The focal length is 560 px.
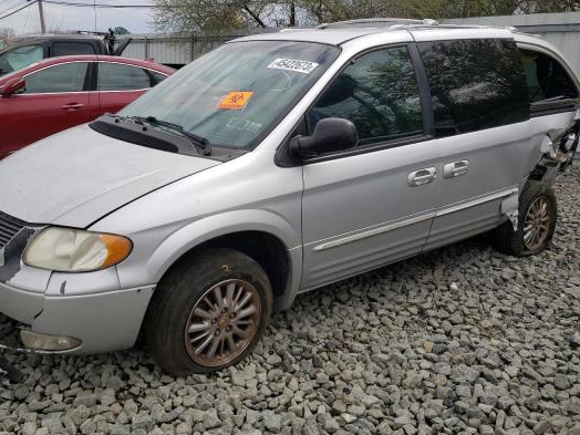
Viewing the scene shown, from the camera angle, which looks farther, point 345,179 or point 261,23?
point 261,23

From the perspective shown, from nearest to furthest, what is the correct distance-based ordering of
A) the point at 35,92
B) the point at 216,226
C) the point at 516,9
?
the point at 216,226 < the point at 35,92 < the point at 516,9

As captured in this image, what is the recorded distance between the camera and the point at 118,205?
8.27 ft

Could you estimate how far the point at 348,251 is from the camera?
131 inches

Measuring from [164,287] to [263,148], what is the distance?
85 centimetres

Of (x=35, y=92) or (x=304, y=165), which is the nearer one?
(x=304, y=165)

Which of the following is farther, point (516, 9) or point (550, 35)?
point (516, 9)

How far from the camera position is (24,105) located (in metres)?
6.79

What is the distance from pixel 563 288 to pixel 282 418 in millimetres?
2611

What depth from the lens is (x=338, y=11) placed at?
50.7 ft

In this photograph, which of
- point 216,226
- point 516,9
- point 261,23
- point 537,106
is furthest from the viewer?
point 261,23

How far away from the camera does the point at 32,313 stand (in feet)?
7.99

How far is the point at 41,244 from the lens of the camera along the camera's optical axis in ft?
8.11

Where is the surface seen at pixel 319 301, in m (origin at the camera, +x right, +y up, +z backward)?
(0.20, -0.57, -3.82)

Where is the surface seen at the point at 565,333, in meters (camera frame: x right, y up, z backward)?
(1.73, -0.73, -3.61)

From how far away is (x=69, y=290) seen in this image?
2.39 m

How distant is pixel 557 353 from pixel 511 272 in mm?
1131

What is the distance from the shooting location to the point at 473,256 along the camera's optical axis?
15.4 feet

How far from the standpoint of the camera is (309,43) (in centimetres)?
342

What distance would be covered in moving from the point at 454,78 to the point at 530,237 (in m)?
1.68

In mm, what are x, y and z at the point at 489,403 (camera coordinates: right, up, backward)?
(1007, -938, -2884)

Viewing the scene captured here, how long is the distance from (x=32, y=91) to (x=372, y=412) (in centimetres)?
606

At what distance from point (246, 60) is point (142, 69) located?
457cm
